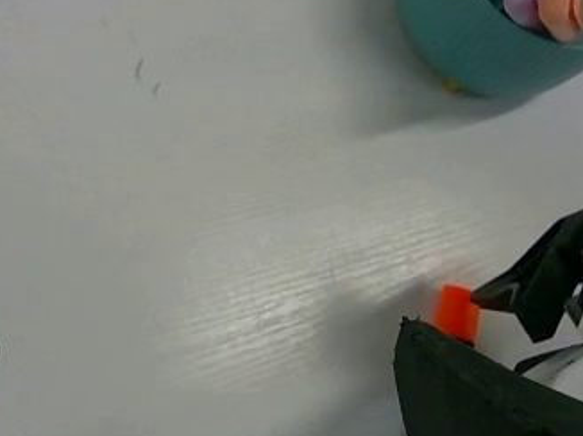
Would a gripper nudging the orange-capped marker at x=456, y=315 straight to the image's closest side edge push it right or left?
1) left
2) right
2
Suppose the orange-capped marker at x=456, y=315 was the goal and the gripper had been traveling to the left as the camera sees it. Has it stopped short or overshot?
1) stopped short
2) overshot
2
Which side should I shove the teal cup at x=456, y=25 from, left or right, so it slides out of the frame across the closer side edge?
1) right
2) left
2
